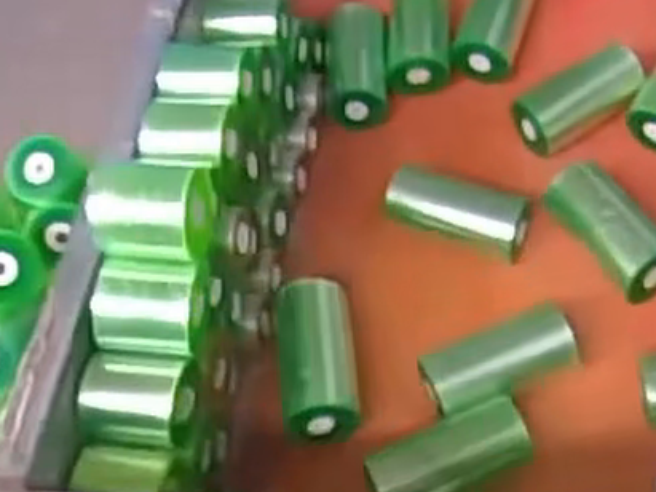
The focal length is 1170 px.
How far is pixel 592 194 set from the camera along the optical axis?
971 millimetres

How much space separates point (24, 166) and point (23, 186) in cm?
1.5

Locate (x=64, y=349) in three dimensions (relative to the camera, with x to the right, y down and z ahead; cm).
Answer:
(-17.4, 6.9, 81.6)

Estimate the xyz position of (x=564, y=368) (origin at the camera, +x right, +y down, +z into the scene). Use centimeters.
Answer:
(19.0, 9.9, 93.1)

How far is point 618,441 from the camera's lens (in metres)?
0.896

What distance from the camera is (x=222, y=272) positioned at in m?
0.936

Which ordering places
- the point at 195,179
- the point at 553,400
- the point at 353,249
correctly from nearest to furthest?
the point at 195,179 → the point at 553,400 → the point at 353,249

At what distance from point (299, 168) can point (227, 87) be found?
176 millimetres

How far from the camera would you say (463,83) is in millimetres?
1160

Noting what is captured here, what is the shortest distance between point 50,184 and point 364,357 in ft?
0.937

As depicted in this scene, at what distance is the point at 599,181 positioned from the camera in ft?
3.221

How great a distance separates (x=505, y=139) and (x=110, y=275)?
1.540 ft

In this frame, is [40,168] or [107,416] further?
[40,168]

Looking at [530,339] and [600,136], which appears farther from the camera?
[600,136]

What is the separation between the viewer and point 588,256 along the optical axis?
99.9 cm

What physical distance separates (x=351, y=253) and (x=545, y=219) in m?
0.173

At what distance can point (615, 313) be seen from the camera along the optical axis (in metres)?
0.979

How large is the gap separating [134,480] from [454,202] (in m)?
0.372

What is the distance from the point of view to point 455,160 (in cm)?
112.9

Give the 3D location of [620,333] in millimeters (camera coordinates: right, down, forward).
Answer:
(247, 74, 970)

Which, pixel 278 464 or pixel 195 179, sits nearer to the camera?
pixel 195 179

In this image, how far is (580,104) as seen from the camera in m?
1.077

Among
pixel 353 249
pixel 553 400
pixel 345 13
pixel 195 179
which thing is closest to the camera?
pixel 195 179
